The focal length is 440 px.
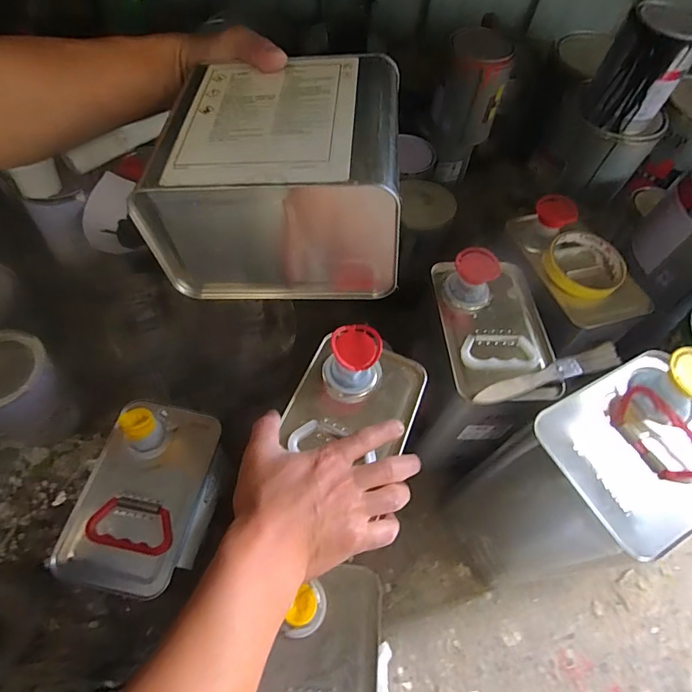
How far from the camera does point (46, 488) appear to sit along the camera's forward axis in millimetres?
573

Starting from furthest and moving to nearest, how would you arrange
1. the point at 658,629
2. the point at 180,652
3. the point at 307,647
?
the point at 658,629
the point at 307,647
the point at 180,652

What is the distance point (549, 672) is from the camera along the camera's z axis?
0.52 meters

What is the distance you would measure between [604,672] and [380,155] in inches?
24.35

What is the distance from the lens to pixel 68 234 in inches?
25.53

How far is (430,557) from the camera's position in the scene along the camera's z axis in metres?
0.57

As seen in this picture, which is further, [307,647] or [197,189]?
[307,647]

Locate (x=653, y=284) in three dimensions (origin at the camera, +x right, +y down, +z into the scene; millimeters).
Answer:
(374, -75, 544)

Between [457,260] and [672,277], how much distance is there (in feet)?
0.92

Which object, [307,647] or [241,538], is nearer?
[241,538]

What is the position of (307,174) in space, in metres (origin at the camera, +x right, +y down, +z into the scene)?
(-0.024, -0.105, 0.268)

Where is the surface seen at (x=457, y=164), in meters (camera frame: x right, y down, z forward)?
(0.197, -0.323, 0.780)

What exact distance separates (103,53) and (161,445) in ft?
1.15

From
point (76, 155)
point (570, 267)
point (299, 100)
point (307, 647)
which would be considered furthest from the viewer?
point (76, 155)

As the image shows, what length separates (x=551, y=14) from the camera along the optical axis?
90.3 centimetres

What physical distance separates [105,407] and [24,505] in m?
0.15

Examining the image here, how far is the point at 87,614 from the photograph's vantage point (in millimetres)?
509

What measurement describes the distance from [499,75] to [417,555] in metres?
0.68

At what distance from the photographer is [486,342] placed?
1.460 feet

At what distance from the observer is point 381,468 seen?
352 mm

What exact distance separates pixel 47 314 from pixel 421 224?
0.57m

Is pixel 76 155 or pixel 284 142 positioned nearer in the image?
pixel 284 142

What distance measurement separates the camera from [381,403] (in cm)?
40.8
